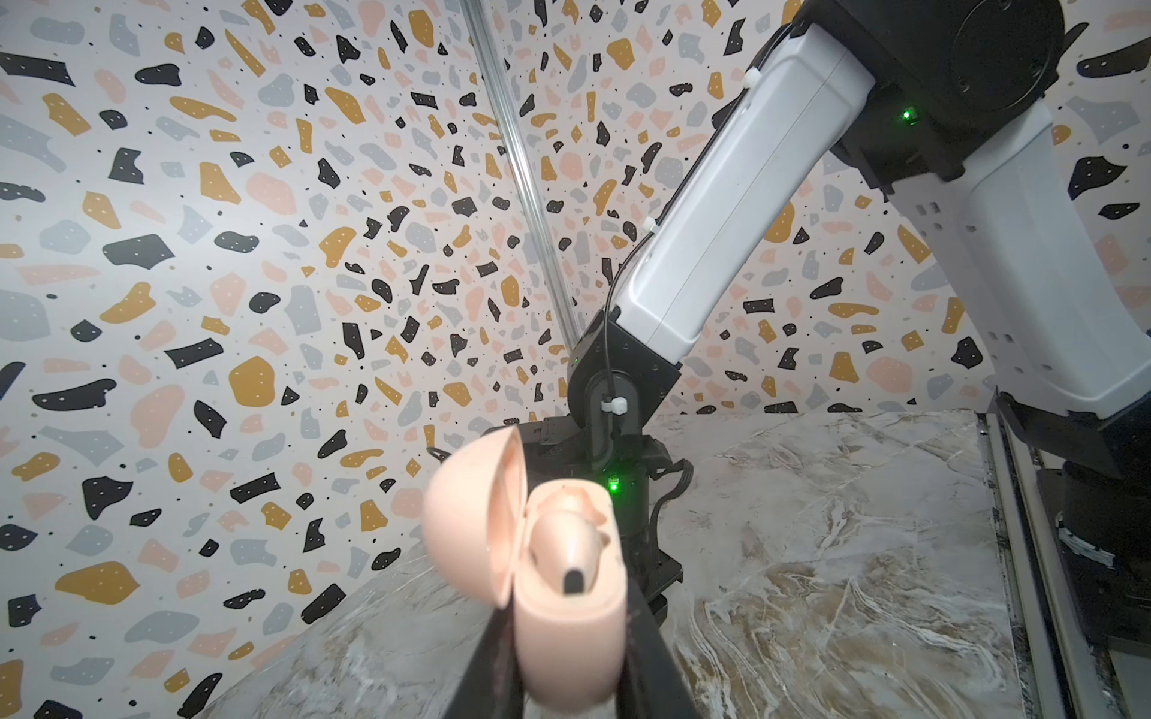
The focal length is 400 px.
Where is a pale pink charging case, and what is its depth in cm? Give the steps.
Pixel: (481, 513)
Endpoints: (491, 605), (613, 515)
Span in the image = sqrt((613 - 491)^2 + (605 - 515)^2) = 152 px
Real span: about 2.8 cm
Depth = focal length * real span / span in the image = 400 * 2.8 / 152 = 7.4 cm
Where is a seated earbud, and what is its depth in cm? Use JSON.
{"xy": [573, 552], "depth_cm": 7.0}
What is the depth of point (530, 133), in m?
0.889
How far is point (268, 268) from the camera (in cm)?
58.3
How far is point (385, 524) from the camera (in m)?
0.689
